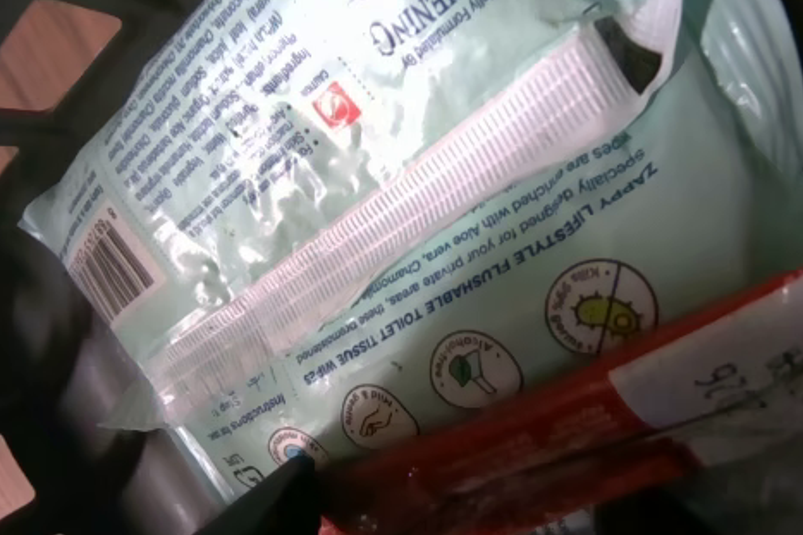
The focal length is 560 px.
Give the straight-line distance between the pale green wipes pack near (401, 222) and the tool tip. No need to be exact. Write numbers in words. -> five centimetres
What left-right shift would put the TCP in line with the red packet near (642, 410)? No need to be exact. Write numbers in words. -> two centimetres right
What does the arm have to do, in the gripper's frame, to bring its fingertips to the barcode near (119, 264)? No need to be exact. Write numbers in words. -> six centimetres left, then three centimetres up, then two centimetres forward
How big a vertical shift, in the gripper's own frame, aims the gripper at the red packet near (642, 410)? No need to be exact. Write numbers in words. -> three centimetres up
